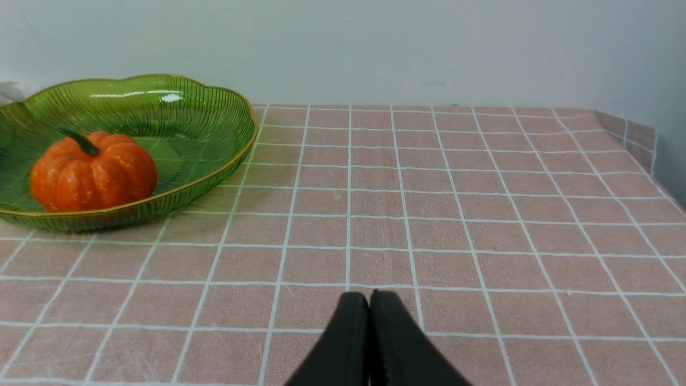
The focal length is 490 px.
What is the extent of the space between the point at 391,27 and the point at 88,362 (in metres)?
0.41

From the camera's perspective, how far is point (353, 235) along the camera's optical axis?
0.37 m

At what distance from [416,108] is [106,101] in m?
0.33

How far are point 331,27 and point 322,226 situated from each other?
0.806 feet

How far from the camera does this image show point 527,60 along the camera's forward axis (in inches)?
21.28

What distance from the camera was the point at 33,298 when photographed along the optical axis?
12.02 inches

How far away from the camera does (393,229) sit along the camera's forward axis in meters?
0.38

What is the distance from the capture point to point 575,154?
48.5 cm

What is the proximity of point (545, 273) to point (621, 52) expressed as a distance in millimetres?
332

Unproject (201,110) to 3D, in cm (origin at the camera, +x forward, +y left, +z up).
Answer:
(48.7, 15.2, 9.2)

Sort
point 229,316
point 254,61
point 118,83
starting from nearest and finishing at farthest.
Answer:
1. point 229,316
2. point 118,83
3. point 254,61

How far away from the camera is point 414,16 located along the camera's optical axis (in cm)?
50.9

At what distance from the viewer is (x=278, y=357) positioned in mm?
275

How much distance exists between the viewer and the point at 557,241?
1.214 feet

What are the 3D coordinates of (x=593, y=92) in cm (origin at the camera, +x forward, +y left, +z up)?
(56.4, -27.7, 12.6)

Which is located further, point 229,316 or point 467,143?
point 467,143

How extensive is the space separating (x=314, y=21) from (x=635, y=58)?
1.165 feet

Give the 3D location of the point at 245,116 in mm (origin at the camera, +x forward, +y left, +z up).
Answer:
(448, 99, 79)

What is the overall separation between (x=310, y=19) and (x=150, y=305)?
0.34 meters

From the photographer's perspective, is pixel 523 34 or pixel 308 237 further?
pixel 523 34

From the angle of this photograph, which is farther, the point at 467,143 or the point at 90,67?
the point at 90,67

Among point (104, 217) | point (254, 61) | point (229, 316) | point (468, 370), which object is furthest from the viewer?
point (254, 61)

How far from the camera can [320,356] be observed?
0.278ft
